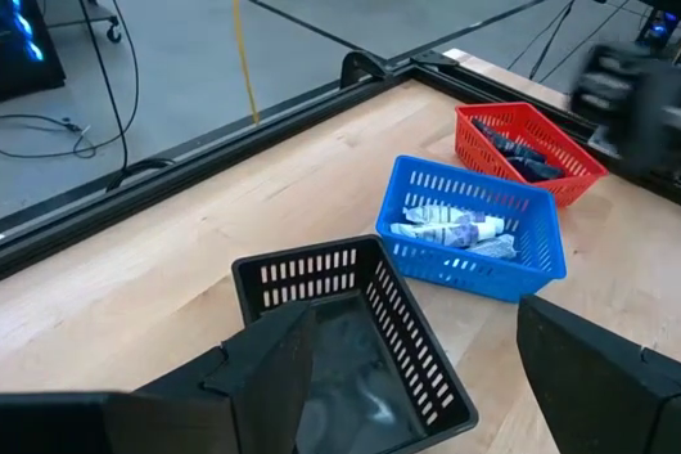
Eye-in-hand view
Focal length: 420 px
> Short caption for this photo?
Three plastic baskets on a wooden table
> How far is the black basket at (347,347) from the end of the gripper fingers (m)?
0.214
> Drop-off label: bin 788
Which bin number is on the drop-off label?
788
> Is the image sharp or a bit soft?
A bit soft
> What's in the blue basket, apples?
No, it holds white and purple tubes or packets
